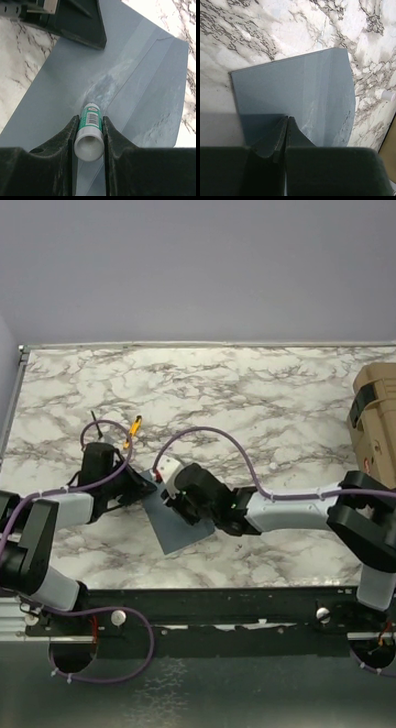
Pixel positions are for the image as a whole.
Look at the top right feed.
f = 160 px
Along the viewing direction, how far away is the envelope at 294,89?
5.8 inches.
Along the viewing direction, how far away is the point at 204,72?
3.6 inches.
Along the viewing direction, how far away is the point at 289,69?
5.3 inches.
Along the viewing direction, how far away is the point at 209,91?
3.8 inches.
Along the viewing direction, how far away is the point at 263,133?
5.4 inches.
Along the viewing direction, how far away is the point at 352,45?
7.7 inches.
